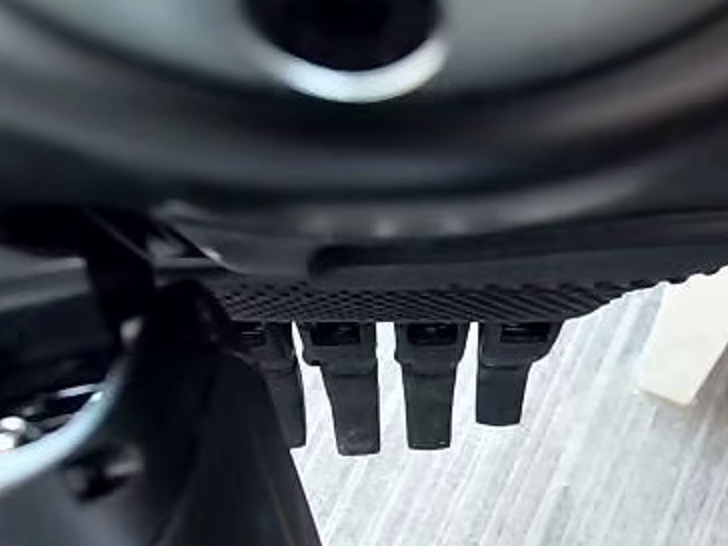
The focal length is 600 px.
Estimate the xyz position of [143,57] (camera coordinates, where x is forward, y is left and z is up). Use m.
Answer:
(0.051, 0.017, 0.016)

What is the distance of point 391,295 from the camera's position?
80 mm

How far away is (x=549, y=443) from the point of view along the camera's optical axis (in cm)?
60.9

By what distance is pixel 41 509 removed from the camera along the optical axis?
0.054 meters

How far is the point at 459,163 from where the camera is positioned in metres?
0.056

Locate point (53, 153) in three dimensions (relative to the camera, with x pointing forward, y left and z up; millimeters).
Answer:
(56, 26, 10)

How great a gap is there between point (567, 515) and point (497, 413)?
504 millimetres

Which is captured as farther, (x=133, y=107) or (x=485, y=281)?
(x=485, y=281)

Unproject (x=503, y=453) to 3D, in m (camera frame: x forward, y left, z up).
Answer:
(0.622, -0.150, -0.195)

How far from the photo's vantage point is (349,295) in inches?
3.12

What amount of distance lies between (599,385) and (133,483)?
626 millimetres

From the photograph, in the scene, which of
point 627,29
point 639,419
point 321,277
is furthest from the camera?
point 639,419

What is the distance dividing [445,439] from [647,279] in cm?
10.9

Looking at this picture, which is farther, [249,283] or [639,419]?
[639,419]

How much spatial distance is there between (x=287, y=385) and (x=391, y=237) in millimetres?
56

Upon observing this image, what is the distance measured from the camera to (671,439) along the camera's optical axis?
22.36 inches

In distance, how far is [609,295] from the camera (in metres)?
0.080

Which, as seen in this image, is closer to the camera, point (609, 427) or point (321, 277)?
point (321, 277)

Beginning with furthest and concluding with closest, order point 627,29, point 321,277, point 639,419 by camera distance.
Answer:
point 639,419 → point 321,277 → point 627,29

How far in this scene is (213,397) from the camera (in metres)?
0.066

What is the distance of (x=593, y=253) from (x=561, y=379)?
60.2cm

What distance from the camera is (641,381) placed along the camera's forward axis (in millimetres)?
597

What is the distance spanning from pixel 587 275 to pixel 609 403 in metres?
0.592
